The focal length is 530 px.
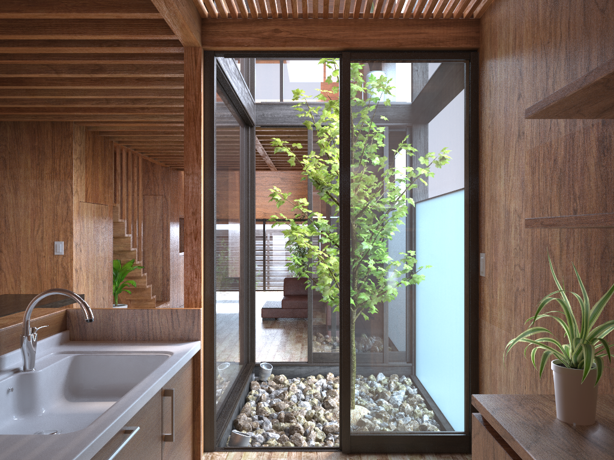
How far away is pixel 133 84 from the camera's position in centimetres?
377

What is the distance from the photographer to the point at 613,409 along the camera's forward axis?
1.44 metres

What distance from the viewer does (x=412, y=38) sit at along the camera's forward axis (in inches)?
117

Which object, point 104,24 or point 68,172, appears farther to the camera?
point 68,172

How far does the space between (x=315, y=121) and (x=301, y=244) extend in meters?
1.87

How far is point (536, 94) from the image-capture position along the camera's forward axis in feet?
7.27

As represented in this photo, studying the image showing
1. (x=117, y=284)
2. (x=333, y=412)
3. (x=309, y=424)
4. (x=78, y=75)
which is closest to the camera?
(x=78, y=75)

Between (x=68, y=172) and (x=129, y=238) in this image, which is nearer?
(x=68, y=172)

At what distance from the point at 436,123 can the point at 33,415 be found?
239 cm

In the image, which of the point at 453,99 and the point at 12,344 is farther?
the point at 453,99

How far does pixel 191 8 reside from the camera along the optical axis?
273 centimetres

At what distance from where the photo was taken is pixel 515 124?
2.44 meters

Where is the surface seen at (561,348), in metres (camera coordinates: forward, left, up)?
(1.40, -0.65, -0.31)

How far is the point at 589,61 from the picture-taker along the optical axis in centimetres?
179

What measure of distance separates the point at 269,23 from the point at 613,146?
2000 millimetres

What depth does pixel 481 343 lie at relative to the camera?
295cm

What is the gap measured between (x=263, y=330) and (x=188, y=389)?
15.6ft

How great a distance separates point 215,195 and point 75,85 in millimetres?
1561

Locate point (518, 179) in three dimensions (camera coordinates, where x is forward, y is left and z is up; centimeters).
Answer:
(241, -92, 24)

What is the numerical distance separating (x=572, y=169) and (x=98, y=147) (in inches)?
196

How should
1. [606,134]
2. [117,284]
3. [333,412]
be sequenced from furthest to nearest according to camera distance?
[117,284] → [333,412] → [606,134]

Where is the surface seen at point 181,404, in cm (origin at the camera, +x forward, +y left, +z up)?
(201, 51, -65)

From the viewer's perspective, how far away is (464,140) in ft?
9.89
